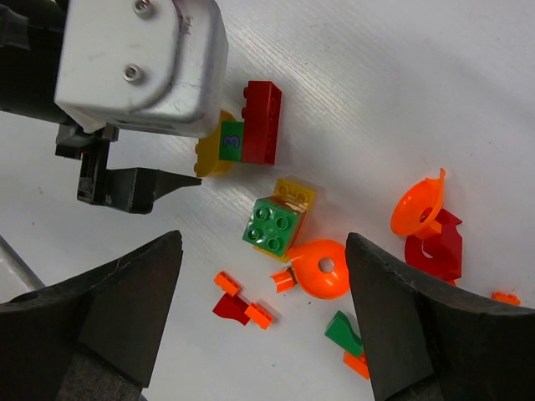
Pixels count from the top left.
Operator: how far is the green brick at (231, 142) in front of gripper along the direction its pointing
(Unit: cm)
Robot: 12.0 cm.
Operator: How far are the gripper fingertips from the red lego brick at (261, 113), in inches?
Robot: 5.3 in.
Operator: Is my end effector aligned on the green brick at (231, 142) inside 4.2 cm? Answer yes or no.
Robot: No.
